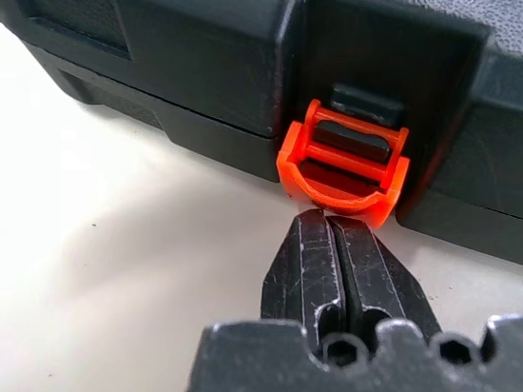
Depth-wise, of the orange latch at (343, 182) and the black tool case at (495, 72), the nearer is the black tool case.
